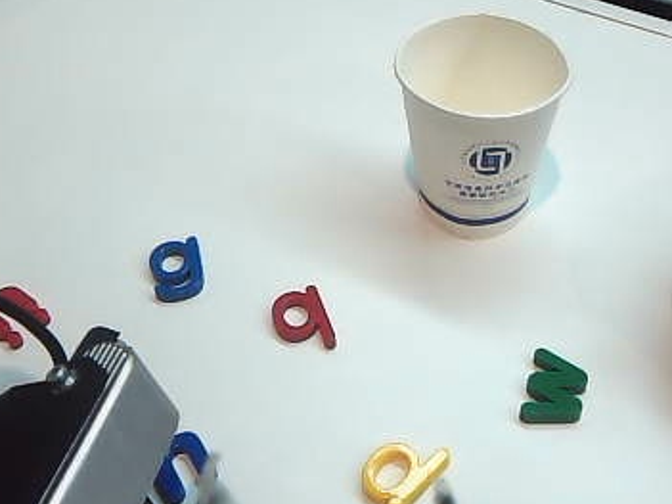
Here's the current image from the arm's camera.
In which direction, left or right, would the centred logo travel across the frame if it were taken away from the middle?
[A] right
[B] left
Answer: [A]
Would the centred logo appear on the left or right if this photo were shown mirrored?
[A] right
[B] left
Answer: [B]
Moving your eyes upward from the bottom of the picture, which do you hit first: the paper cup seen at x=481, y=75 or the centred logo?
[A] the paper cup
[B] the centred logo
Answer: [B]
